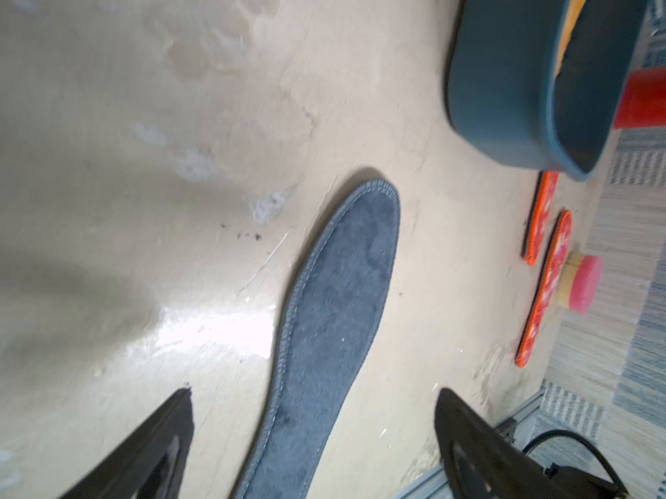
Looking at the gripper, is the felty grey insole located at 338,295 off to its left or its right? Going by the photo, right.
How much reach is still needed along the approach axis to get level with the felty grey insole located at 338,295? Looks like 7.5 cm.
